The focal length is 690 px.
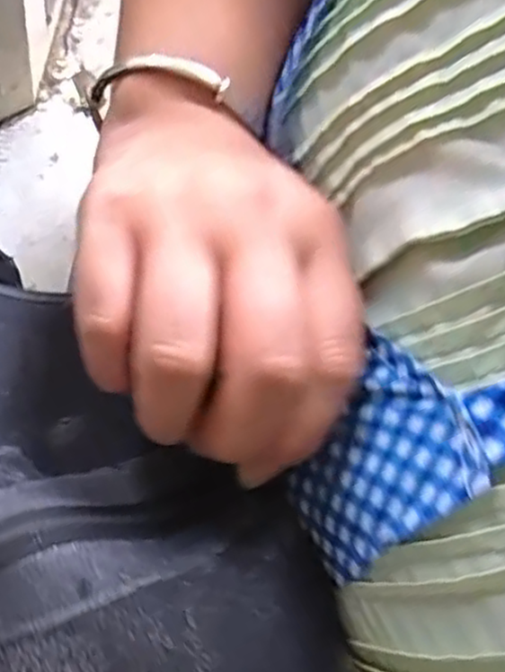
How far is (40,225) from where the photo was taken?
17.51 inches

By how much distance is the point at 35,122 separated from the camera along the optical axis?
48.4cm

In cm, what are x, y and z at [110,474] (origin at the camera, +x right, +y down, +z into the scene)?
(-4.3, 4.2, 20.2)

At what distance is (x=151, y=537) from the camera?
0.188 meters

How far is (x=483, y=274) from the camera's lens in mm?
184

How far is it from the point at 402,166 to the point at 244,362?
0.071 meters

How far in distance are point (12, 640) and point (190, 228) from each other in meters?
0.112

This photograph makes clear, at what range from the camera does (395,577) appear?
176 millimetres

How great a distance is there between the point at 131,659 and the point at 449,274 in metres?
0.125

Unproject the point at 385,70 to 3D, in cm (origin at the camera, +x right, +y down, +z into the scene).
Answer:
(3.3, -6.9, 21.5)

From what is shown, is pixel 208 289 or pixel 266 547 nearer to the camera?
pixel 208 289

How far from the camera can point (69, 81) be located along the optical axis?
19.79 inches

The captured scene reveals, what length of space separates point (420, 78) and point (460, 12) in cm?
1.6

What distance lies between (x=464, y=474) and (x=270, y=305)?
61 mm

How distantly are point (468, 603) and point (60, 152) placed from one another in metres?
0.399

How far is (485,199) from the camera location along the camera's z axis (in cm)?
18.6

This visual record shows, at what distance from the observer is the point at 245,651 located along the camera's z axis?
181 millimetres

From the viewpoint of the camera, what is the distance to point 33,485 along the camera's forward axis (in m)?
0.188

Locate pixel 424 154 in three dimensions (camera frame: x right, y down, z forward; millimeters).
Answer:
(42, -43, 200)
